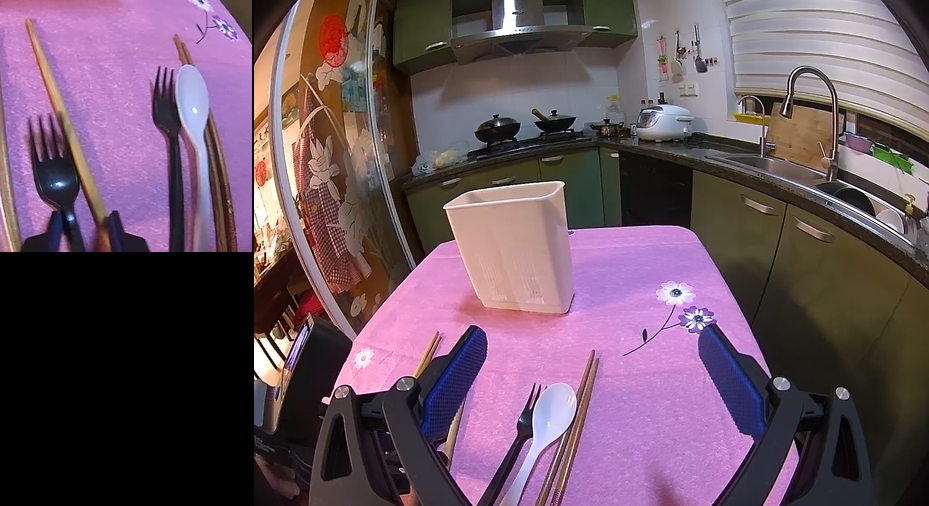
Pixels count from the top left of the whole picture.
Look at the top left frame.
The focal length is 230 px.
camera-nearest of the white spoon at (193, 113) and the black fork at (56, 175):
black fork
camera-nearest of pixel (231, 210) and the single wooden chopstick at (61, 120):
single wooden chopstick at (61, 120)
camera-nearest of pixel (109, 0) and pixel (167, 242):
pixel (167, 242)
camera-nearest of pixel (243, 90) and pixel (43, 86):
pixel (43, 86)
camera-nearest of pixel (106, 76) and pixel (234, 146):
pixel (106, 76)
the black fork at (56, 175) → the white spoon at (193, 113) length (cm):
11
